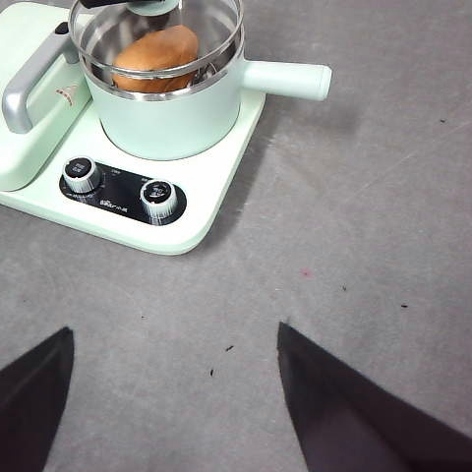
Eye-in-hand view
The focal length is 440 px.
Question: If the gripper moves right, does it get farther from the brown potato located at column 157, row 51? (yes/no)
Answer: Yes.

Question: When the appliance located at column 147, row 221 is moved to the brown potato located at column 157, row 51, is the motion up or down in the image?
Answer: up

Question: Judging by the picture, is the gripper right of the appliance located at column 147, row 221 or left of it?
Answer: right

